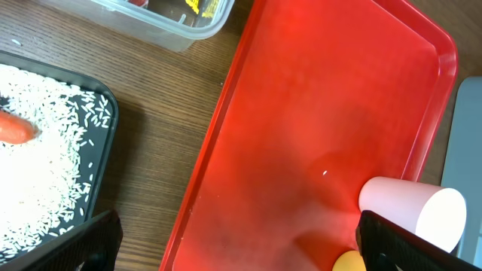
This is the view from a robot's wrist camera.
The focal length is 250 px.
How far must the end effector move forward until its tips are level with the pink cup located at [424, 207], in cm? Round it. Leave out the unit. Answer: 11
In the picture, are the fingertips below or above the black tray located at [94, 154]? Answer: below
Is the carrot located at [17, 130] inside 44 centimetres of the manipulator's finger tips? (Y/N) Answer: Y
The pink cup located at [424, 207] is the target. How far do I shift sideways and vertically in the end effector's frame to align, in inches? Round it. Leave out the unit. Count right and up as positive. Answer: [7, -4]
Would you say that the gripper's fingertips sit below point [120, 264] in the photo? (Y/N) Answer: N
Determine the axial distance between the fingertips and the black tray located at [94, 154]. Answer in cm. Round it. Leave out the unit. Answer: 11
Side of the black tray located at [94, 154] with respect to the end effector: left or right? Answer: left
